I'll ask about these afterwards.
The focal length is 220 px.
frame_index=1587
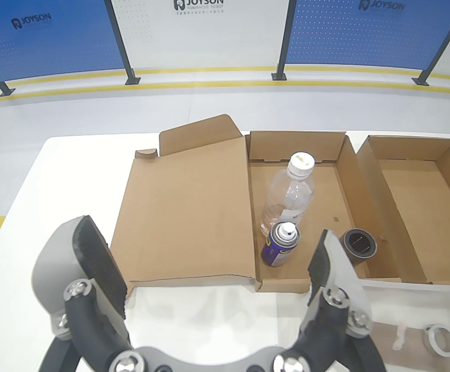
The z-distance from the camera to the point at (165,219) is 41.6 cm.
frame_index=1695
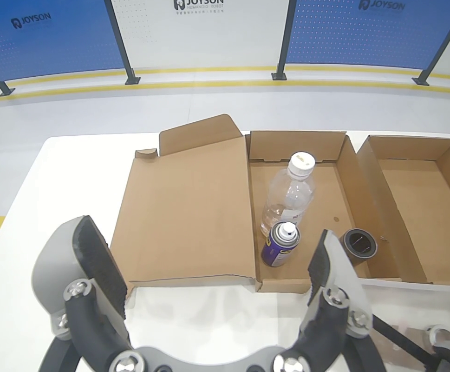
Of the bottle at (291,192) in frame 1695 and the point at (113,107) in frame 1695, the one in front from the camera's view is the bottle at (291,192) in frame 1695.
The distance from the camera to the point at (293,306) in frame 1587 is 34.9 cm.
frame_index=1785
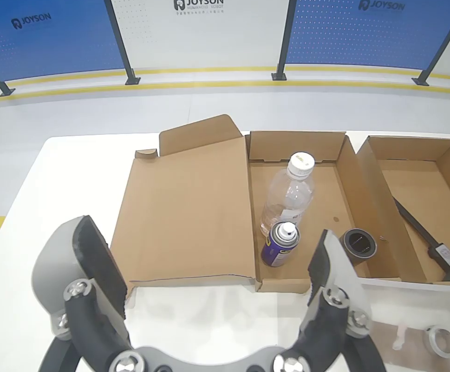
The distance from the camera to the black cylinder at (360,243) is 35.6 cm.
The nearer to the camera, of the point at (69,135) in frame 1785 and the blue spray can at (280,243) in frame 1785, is the blue spray can at (280,243) in frame 1785.
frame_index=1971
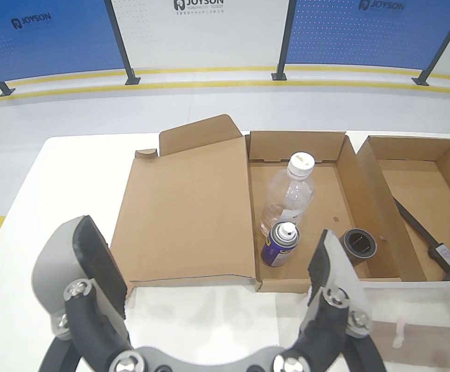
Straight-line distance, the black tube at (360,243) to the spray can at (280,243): 14.5 cm.
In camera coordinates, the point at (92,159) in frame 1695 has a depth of 54.5 cm.
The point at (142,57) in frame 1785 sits 227.3 cm from the camera.
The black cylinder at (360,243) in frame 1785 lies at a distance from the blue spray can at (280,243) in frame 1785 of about 14.4 cm.
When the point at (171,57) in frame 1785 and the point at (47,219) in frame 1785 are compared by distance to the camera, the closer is the point at (47,219) in frame 1785.
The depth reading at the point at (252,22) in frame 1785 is 208.1 cm.
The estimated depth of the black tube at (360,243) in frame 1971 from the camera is 35.6 cm.
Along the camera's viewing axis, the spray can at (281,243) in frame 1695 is 31.3 cm out.
